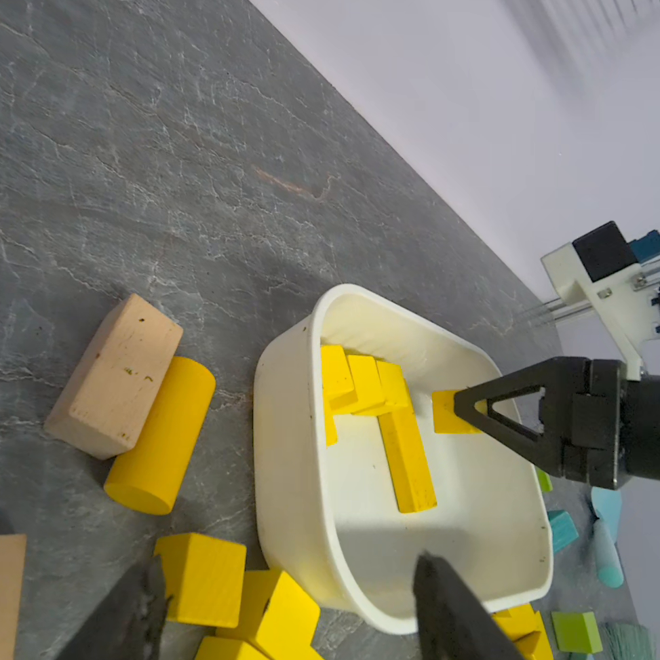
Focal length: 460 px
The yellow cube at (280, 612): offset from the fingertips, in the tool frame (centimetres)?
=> 0.1 to the right; 10.7 down; 6.4 forward
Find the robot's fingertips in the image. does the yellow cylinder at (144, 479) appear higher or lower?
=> higher
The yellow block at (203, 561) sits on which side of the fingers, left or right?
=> left
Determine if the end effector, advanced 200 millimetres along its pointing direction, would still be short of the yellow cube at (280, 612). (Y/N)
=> N
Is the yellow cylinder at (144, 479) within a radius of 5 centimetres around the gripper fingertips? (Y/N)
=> N
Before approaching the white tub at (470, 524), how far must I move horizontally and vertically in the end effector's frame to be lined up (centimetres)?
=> 15.7 to the right; 21.7 down
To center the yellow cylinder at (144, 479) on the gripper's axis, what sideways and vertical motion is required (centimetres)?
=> 5.3 to the left; 4.5 down
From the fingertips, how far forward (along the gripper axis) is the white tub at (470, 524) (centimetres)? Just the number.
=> 20.4
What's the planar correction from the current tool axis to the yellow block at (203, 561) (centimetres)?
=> 3.1 to the left; 7.5 down
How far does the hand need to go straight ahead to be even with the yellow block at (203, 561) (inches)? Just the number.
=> 2.5
